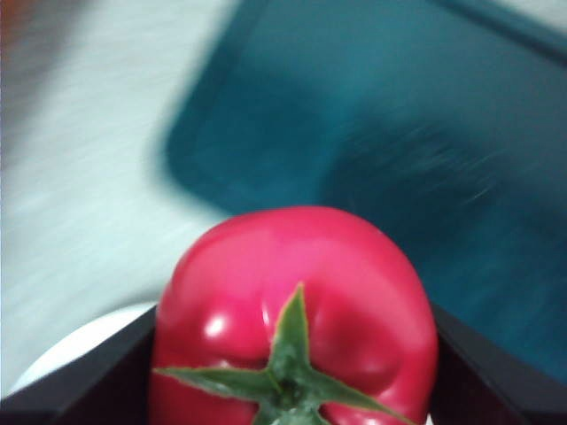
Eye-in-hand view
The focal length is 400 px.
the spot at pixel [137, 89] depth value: 9 in
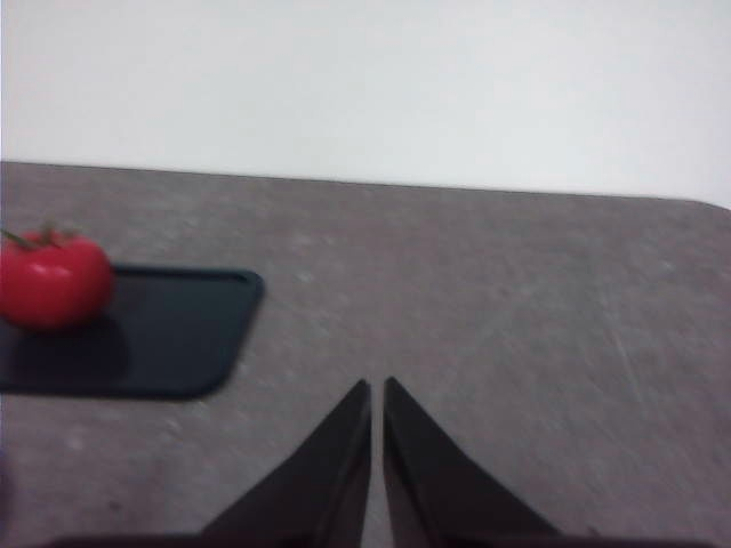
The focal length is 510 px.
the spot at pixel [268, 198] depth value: 26 in
